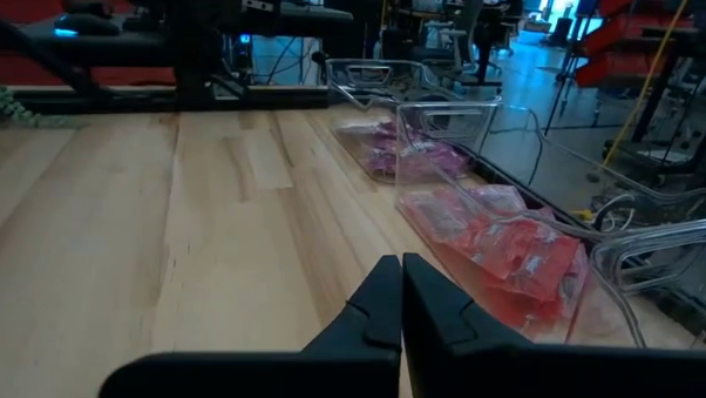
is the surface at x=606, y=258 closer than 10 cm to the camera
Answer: No.
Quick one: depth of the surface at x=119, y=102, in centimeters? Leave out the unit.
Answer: 62.4
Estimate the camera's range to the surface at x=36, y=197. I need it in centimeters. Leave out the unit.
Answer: 38.4
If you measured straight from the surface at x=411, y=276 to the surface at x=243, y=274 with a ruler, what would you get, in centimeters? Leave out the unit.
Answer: 24.9
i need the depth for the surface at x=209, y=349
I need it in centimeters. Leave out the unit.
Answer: 24.6
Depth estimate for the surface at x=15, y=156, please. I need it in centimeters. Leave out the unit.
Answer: 46.2
